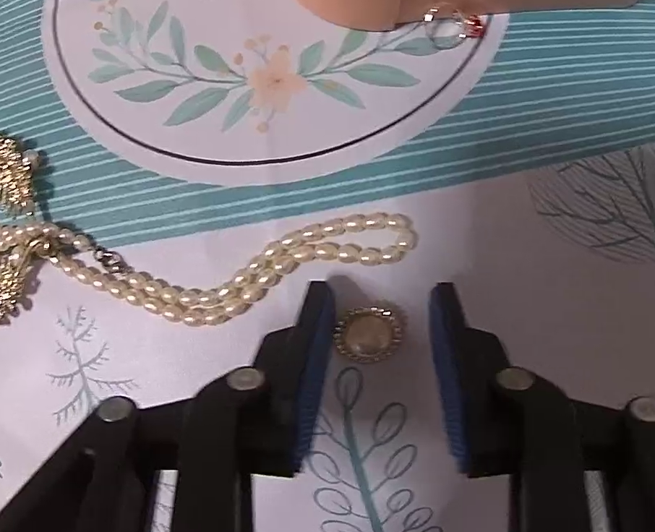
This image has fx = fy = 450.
As far as I can tell, pixel x=609, y=449 is 6.3 centimetres from the camera.
Pixel x=426, y=134 lies at roughly 13.8 centimetres from the camera.
In camera coordinates, pixel x=635, y=419 has a depth of 6.2 centimetres.
